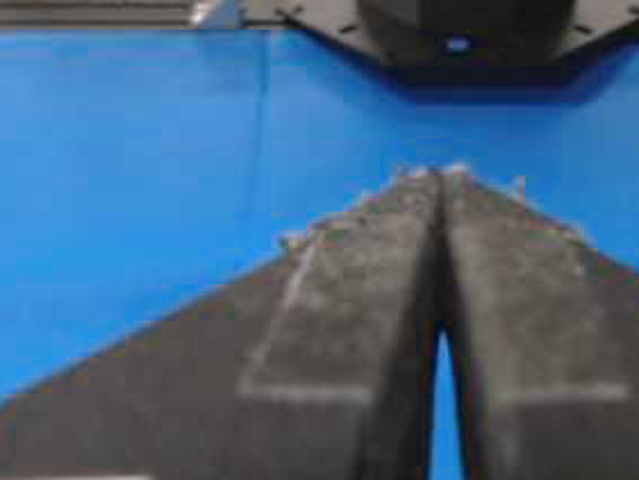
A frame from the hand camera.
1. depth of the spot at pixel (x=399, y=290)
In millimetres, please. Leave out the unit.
115
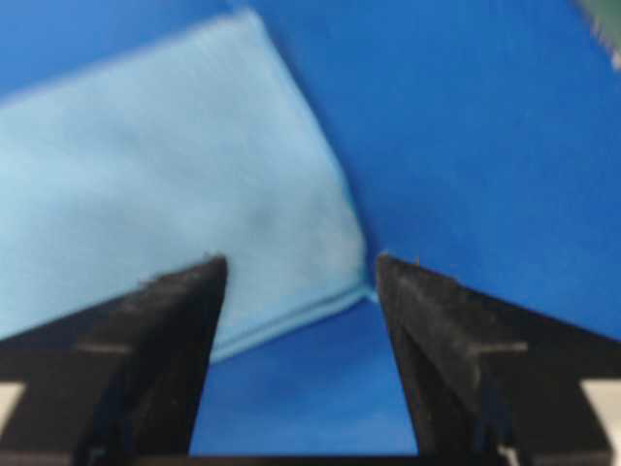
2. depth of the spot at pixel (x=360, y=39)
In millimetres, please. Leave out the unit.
313
